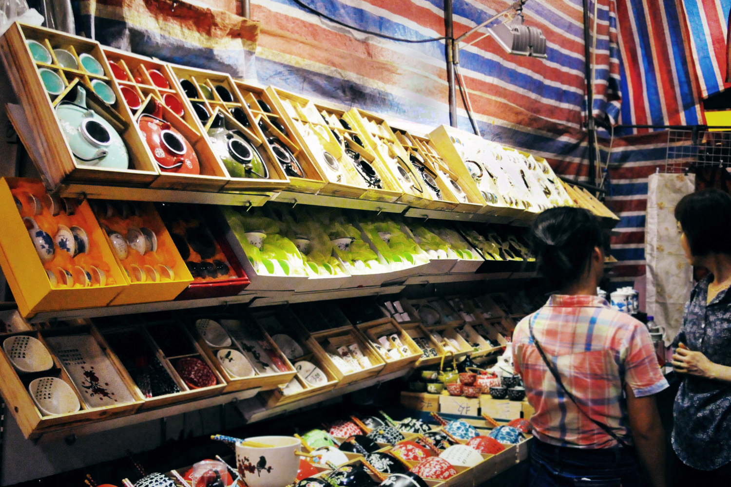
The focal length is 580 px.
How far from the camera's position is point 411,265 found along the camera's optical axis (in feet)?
9.35

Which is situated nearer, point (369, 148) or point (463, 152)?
point (369, 148)

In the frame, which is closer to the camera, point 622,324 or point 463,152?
point 622,324

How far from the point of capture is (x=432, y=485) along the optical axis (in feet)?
6.71

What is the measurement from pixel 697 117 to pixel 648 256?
181 cm

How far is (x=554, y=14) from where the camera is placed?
6.08 m

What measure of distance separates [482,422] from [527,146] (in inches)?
135

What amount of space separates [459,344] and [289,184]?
198 cm

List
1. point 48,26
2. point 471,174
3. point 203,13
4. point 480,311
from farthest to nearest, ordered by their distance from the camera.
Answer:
point 480,311
point 471,174
point 203,13
point 48,26

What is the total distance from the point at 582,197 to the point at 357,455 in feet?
12.2

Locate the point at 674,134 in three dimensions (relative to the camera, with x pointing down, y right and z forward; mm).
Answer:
(-1203, 3395, 6328)

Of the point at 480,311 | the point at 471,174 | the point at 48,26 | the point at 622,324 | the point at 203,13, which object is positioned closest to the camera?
the point at 622,324

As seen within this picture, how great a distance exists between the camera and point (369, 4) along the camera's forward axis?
3996 mm

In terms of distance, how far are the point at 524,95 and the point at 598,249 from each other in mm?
4244

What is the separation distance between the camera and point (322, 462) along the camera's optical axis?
2238 mm

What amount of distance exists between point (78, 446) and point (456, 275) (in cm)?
219

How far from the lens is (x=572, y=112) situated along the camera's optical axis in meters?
6.37

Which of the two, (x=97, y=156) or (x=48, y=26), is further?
(x=48, y=26)

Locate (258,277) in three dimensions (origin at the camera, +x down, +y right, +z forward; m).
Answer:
(0.12, -0.38, 2.05)

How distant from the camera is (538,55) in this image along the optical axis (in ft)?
14.8

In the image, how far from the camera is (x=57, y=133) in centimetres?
156

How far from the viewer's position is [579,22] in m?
6.42

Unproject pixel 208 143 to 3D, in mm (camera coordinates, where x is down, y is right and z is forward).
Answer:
(-337, -528, 1934)
